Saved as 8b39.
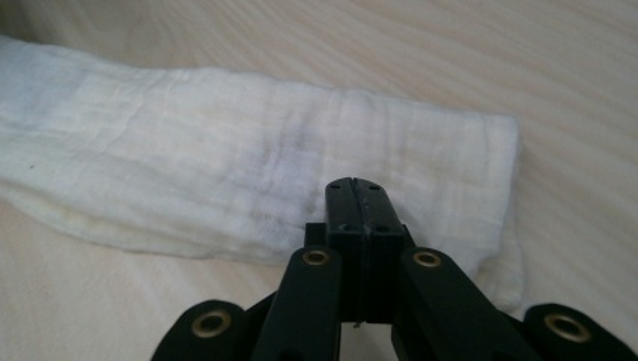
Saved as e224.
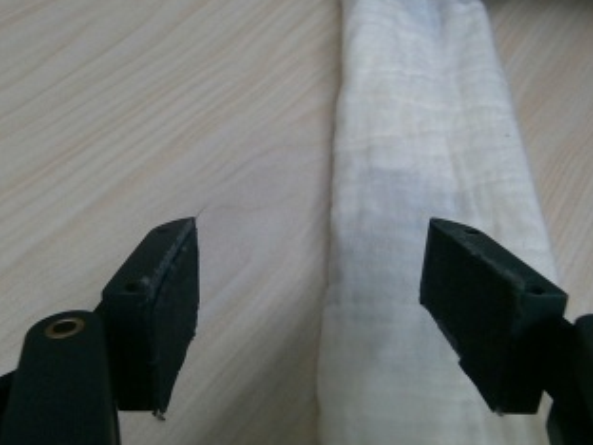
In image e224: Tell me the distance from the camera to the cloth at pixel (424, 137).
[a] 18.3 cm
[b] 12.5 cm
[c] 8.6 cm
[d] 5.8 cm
[a] 18.3 cm
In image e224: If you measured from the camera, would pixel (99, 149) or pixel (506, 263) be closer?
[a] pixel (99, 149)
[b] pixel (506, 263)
[b] pixel (506, 263)
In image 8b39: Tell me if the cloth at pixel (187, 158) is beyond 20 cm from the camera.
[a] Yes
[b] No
[b] No
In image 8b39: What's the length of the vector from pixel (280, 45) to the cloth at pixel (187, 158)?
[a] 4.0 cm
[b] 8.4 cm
[b] 8.4 cm
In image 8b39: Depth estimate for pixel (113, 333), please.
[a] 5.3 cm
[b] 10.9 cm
[b] 10.9 cm
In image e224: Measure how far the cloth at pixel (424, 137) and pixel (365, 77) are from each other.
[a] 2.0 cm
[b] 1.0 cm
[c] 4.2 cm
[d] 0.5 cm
[c] 4.2 cm
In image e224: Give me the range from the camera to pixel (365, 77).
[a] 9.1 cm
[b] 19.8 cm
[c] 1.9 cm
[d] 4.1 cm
[b] 19.8 cm
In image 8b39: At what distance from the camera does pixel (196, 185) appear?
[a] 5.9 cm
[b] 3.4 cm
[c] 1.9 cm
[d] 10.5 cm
[d] 10.5 cm
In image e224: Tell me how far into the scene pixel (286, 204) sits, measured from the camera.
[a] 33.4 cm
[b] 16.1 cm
[b] 16.1 cm
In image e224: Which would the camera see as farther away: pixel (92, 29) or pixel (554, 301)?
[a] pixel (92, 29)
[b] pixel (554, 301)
[a] pixel (92, 29)
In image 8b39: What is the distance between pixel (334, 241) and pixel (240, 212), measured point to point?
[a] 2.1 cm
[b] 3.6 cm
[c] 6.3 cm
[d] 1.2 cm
[b] 3.6 cm
